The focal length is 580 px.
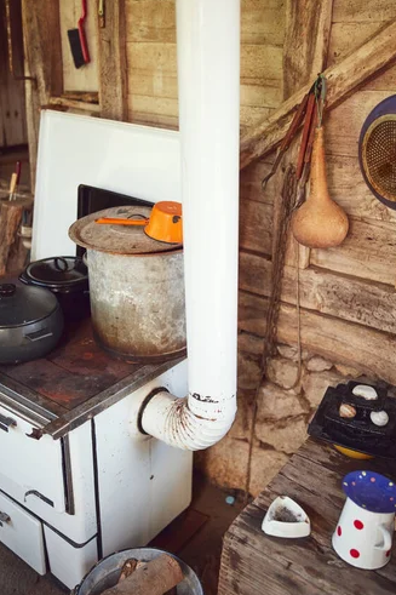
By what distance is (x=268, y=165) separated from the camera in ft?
7.44

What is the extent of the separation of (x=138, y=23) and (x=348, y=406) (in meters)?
1.86

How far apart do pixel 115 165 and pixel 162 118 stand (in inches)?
11.9

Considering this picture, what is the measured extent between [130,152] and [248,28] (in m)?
0.73

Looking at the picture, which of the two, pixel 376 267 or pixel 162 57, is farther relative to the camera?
pixel 162 57

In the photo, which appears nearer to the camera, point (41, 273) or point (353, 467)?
point (353, 467)

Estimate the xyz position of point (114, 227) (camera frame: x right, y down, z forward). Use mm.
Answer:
(-315, -265, 2200)

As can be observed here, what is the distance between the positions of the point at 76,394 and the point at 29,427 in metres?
0.19

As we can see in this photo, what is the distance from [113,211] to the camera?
2.38 m

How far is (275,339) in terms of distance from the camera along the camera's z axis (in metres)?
2.49

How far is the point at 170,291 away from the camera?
2155 mm

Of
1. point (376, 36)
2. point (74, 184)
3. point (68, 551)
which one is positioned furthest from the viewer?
point (74, 184)

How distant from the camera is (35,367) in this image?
2.23m

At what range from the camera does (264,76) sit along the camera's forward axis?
225 cm

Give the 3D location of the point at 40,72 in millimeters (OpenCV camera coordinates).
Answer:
(-805, -1151, 2994)

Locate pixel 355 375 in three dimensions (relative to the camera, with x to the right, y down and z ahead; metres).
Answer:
(0.62, 0.30, 2.28)

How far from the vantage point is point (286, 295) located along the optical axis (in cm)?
238

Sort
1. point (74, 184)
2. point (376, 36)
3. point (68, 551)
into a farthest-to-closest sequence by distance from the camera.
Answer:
point (74, 184)
point (68, 551)
point (376, 36)

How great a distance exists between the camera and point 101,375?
2191 millimetres

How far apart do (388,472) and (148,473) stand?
38.2 inches

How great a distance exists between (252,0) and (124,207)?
0.92 meters

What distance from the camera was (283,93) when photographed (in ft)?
7.03

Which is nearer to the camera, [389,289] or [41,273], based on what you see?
[389,289]
